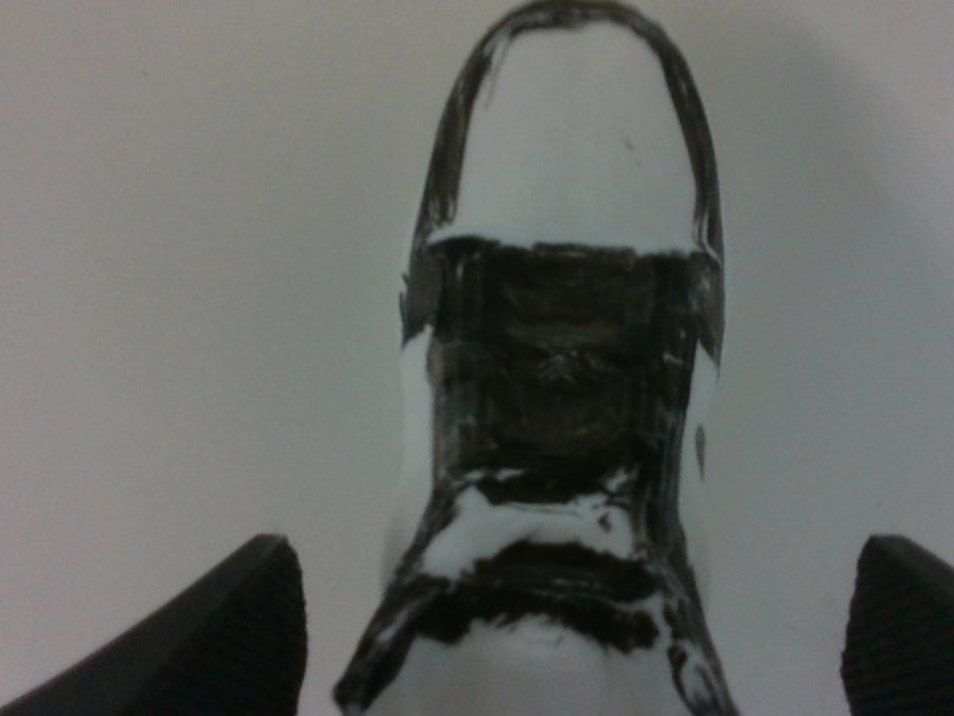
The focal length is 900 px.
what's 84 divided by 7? 12
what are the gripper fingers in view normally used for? gripping and holding objects
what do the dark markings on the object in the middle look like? They're streaky and uneven, like rough brush strokes over a white surface.
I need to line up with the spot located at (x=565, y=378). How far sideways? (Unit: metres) About 0.003 meters left, I think.
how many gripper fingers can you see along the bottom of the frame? two
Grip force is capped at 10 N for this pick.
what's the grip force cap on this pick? The grip force is capped at 10 N.
